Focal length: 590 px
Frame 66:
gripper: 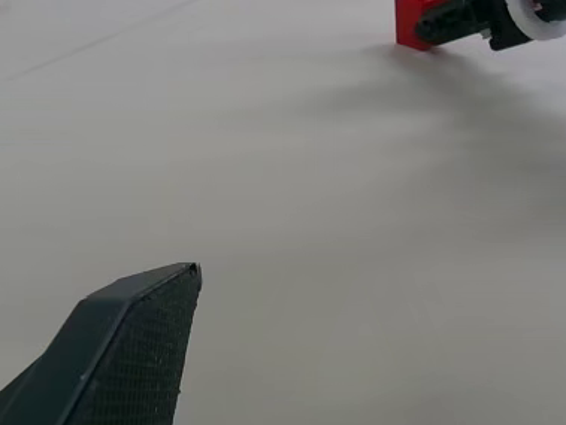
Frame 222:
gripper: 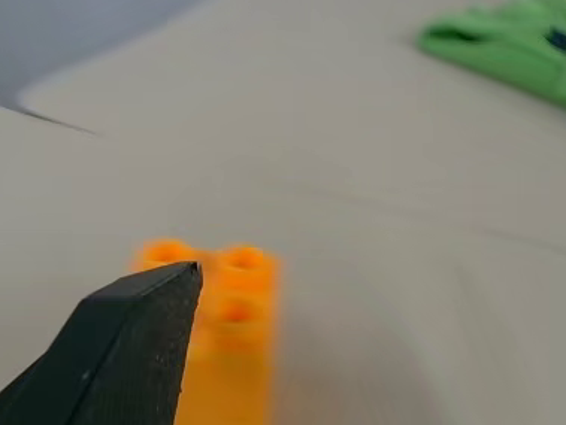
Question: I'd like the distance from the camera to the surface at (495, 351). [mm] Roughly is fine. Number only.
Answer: 154

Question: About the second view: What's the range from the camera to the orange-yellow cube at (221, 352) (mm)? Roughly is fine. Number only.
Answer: 117

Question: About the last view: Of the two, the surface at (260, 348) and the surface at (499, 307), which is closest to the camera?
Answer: surface at (260, 348)

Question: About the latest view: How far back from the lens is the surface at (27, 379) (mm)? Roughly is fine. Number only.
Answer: 65

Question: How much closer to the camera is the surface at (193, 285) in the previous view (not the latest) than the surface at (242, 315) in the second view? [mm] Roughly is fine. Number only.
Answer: 22

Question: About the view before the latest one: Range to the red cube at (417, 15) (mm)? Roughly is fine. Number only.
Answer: 438

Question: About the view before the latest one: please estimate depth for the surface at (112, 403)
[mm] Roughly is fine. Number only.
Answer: 68

